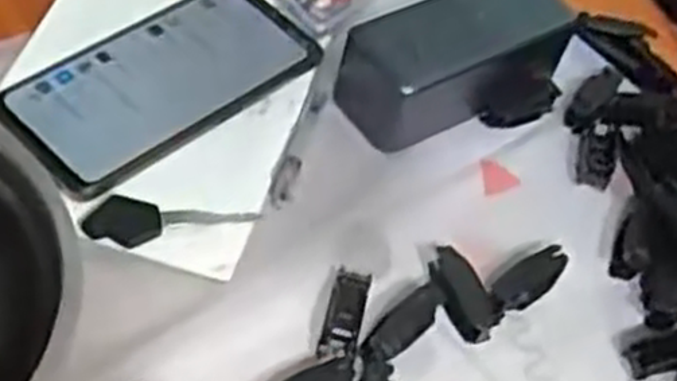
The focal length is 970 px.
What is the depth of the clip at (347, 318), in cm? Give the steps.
Edge pixels: (355, 271), (333, 356)
True size ≈ 4.1 cm
Apparent size = √((355 − 333)² + (356 − 271)²) = 88 px
Depth = focal length × true size / apparent size = 970 × 4.1 / 88 = 45.2 cm
